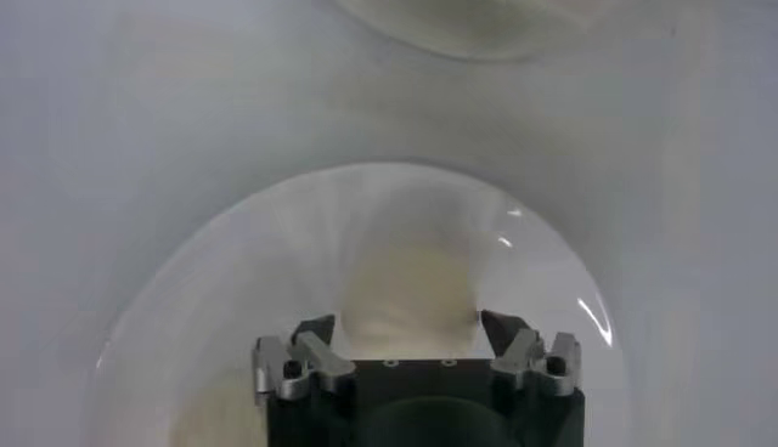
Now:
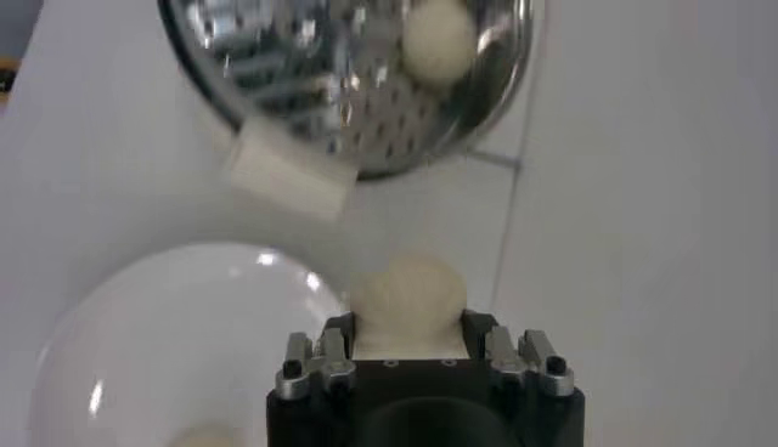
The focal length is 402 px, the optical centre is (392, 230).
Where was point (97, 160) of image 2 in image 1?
[123, 51]
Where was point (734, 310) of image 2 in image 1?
out of view
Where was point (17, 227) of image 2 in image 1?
[14, 186]
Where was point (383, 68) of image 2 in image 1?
out of view
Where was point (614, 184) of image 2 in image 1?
out of view
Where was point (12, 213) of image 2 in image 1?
[2, 161]
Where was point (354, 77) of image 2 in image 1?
out of view
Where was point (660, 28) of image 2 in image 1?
out of view
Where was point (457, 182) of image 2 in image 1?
[730, 24]
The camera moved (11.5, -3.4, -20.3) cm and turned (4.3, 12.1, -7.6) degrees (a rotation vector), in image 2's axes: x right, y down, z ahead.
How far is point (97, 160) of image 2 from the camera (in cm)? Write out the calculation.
Match in image 1: (123, 51)
Lens distortion: small
With the camera's turn undone = (123, 51) rotated by (-4.3, -12.1, 7.6) degrees = (22, 13)
Parallax in y = 13 - 160 = -147 px
Pixels from centre = 13 - 230 = -217 px
Depth = (focal length × move down - pixels from centre × move ahead) / parallax = (402 × (-3.4) - (-217) × (-20.3)) / (-147) = (-1366.8 - 4405.1) / (-147) = -5771.9 / (-147) = 39.3 cm
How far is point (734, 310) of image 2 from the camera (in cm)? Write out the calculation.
Match in image 1: out of view, so can't triangulate
Depth by eye ≈ 35.7 cm
